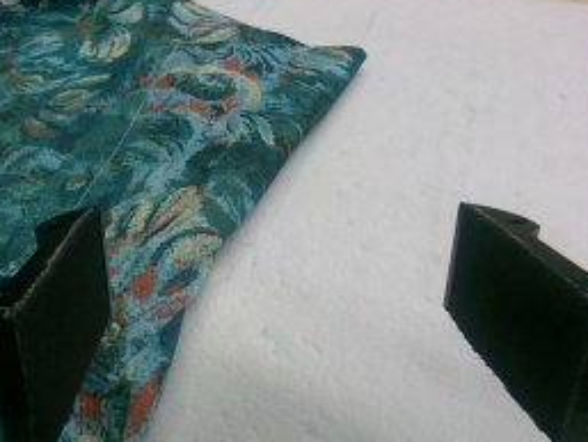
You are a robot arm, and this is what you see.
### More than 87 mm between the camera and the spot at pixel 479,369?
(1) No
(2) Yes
(2)

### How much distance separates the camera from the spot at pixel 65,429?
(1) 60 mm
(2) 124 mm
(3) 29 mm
(2)

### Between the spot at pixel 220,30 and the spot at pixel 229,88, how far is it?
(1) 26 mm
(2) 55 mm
(2)

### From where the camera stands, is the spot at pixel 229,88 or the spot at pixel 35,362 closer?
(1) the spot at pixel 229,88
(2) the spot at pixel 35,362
(2)

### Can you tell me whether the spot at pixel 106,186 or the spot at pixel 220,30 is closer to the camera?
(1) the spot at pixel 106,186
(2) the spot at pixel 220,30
(1)

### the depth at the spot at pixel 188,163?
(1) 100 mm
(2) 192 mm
(2)

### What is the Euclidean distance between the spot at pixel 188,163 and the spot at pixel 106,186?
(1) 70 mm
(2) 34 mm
(2)

